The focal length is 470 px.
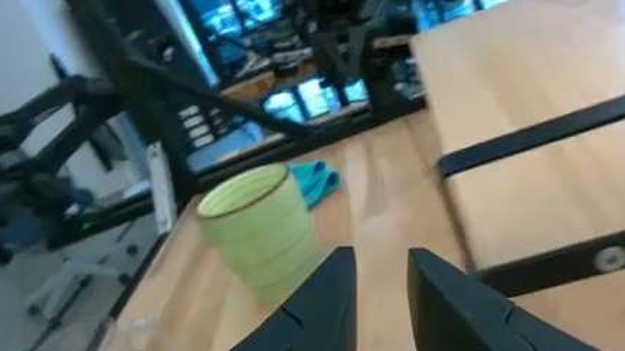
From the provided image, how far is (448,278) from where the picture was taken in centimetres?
8.6

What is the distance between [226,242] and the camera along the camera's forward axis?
0.381 meters

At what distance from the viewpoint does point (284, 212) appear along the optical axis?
0.386 meters

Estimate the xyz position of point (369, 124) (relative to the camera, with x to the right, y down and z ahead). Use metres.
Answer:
(0.091, -0.081, 0.747)

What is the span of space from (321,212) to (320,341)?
0.490 m

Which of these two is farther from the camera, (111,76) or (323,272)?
(111,76)

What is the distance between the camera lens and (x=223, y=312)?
1.458 feet

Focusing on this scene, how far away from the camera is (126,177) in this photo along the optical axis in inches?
179.57

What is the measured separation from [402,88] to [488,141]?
0.569m

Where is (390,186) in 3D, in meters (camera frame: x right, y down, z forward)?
(0.091, 0.013, 0.536)

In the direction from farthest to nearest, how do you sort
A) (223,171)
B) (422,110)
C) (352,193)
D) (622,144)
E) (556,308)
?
(223,171) > (422,110) > (352,193) > (556,308) > (622,144)

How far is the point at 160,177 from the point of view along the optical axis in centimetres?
75.1

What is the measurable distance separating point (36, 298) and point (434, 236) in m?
3.158

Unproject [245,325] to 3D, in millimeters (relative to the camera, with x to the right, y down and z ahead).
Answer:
(-58, 132, 413)

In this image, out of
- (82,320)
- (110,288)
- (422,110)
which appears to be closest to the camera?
(422,110)

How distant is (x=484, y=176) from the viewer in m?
0.168

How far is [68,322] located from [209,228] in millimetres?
2644

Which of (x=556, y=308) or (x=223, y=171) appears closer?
(x=556, y=308)

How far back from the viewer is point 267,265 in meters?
0.394

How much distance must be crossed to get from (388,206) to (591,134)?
0.338 m

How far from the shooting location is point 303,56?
0.592 m

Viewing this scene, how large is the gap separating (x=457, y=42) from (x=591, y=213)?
281mm

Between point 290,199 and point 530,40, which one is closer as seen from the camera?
point 530,40
